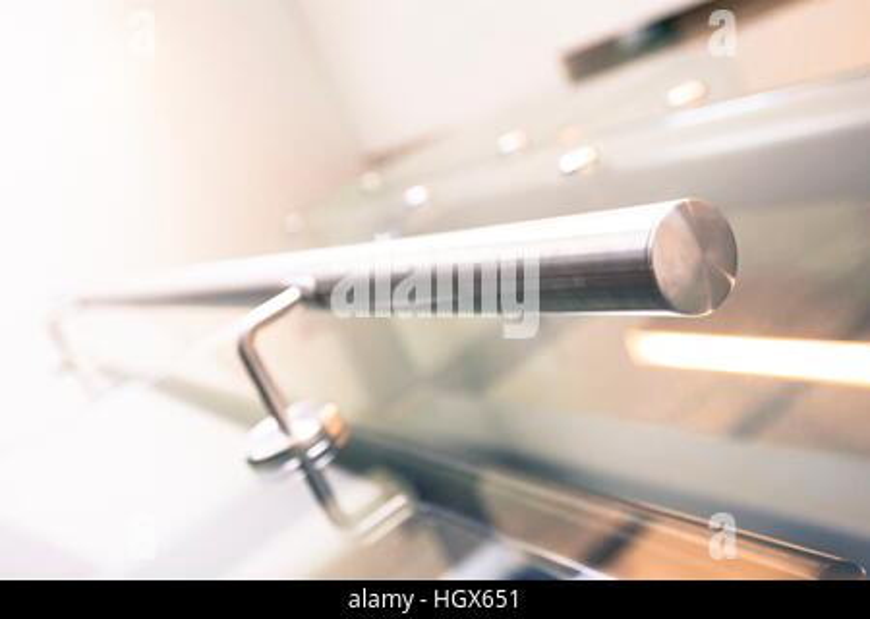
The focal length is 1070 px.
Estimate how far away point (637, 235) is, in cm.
69.8
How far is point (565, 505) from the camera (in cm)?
91.0
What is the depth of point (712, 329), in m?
1.018
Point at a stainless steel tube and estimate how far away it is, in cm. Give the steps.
Location: (555, 246)
Edges: (80, 298), (735, 252)
Span in the image = √((735 - 80)² + (298 - 252)²) = 657 px
Actual span ≈ 45.0 cm
Depth = focal length × actual span / span in the image = 1070 × 45.0 / 657 = 73.3 cm
